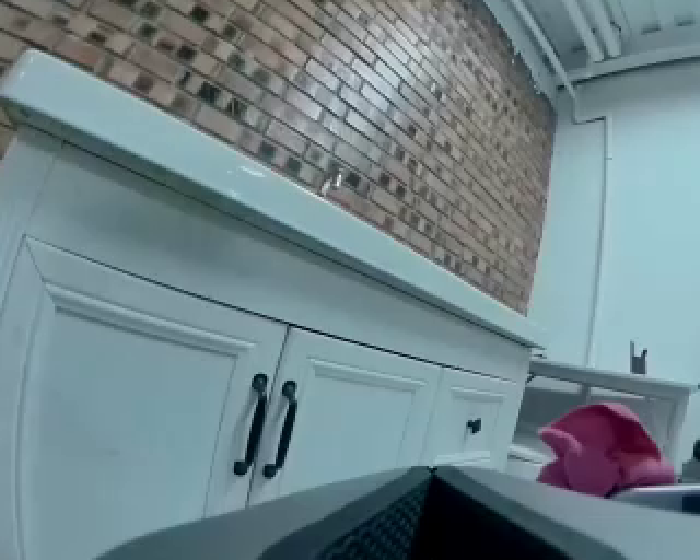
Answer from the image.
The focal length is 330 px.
Tell me the distance between the camera and the point at (593,239).
=> Measured from the camera, the point at (593,239) is 56.5 inches away.
How far away from the viewer does the point at (438,71) sit?
=> The depth of the point at (438,71) is 46.5 inches.
From where this photo was taken, how far away is the point at (289,272)?
=> The estimated depth of the point at (289,272) from the camera is 15.7 inches.
At what distance from the camera does the point at (456,263) appear?
=> The distance from the camera to the point at (456,263) is 49.8 inches.
